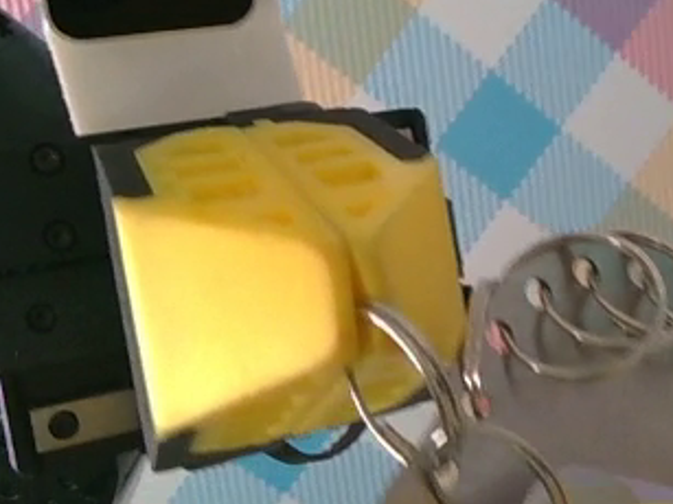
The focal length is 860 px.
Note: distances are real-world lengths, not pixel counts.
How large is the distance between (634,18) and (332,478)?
52.3cm

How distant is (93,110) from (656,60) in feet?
2.396

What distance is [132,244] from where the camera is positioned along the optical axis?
12.1 cm

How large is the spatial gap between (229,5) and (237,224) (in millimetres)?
78

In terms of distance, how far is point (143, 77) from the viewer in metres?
0.176

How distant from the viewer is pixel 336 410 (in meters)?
0.122

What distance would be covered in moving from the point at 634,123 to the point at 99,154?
2.430 ft

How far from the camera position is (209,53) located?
0.179 metres

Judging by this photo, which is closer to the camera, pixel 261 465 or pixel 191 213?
pixel 191 213

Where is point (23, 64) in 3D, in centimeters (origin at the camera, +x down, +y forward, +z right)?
(-5.3, 24.5, -8.7)

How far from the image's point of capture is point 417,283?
0.114 m

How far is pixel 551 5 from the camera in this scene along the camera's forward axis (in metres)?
0.777

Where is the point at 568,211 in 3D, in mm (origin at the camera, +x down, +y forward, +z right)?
(-39, 813, 223)

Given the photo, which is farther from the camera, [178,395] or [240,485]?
[240,485]

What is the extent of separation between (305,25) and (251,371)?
68.1 centimetres

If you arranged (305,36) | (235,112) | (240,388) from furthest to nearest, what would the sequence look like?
(305,36)
(235,112)
(240,388)

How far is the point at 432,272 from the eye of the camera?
0.119m

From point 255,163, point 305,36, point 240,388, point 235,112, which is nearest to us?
point 240,388

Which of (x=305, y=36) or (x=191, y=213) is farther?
(x=305, y=36)

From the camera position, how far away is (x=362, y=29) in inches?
30.13

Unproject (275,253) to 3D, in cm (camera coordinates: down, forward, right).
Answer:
(0.0, 11.0, -0.8)

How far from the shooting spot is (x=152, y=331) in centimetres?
12.1

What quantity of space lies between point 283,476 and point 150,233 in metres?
0.740
